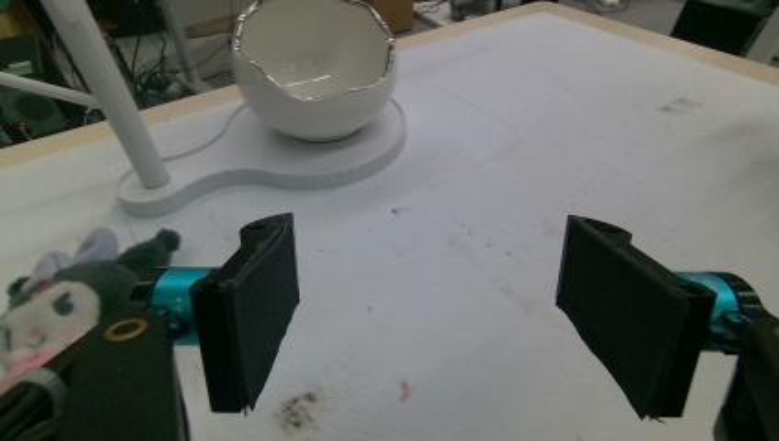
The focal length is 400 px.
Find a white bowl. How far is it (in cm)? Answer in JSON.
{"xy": [315, 70], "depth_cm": 37.5}
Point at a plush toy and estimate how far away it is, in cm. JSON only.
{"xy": [76, 287], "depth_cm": 18.7}
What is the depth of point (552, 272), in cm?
26.3
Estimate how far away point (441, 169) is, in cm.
34.4
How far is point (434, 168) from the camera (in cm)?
34.5
